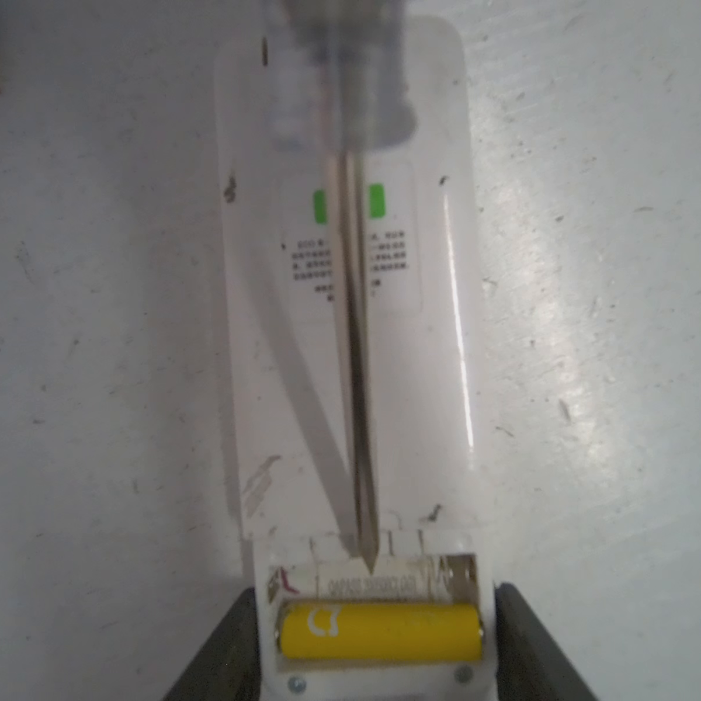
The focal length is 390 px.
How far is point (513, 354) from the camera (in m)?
0.095
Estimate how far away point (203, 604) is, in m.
0.098
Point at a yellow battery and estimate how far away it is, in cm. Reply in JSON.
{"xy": [323, 629], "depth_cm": 7.7}
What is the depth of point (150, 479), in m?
0.098
